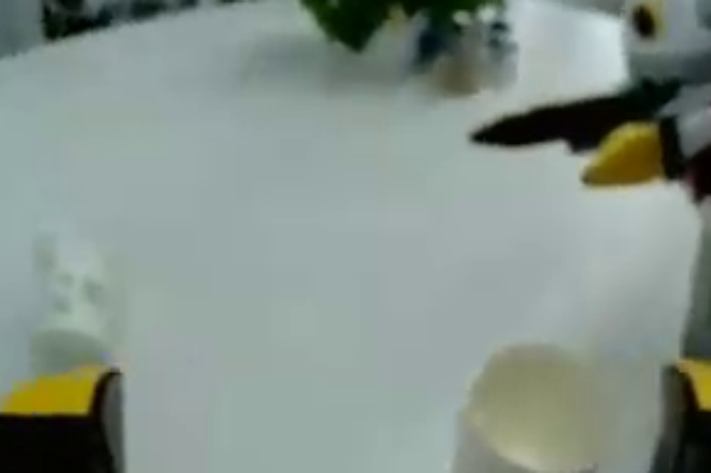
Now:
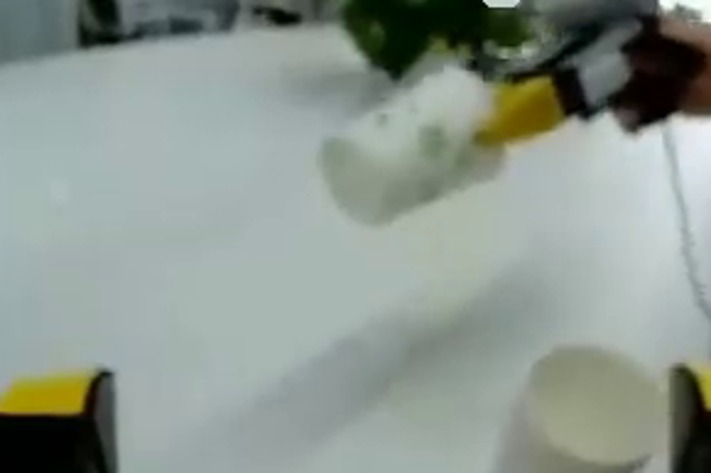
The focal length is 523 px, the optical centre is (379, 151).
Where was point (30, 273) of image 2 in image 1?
[3, 292]
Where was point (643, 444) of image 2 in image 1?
[596, 453]
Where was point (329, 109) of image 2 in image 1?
[295, 86]
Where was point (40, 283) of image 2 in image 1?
[13, 301]
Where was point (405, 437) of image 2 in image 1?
[373, 433]
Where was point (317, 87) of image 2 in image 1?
[281, 62]
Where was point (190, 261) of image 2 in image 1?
[155, 264]
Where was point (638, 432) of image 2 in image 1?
[593, 440]
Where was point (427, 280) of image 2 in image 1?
[392, 266]
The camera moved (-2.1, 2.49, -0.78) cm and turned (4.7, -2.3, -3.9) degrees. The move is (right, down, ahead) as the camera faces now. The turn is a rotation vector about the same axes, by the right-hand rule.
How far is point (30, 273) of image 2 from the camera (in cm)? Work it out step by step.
Same point in image 1: (3, 292)
Lens distortion: too large to triangulate
Depth by eye ≈ 36.0 cm
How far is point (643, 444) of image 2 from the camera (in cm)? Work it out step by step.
Same point in image 1: (596, 453)
Lens distortion: too large to triangulate
Depth by eye ≈ 17.7 cm
